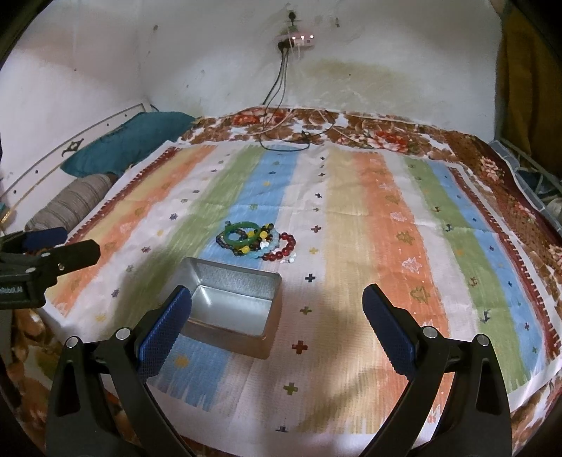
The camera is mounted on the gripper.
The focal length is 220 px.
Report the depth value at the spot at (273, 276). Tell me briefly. Roughly 26.5 cm.
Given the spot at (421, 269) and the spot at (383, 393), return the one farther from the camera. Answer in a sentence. The spot at (421, 269) is the farther one.
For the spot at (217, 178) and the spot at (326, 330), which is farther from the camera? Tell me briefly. The spot at (217, 178), by depth.
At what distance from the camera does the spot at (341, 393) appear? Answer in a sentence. The depth is 18.9 cm.
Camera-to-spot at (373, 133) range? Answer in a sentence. I'd estimate 79.5 cm.
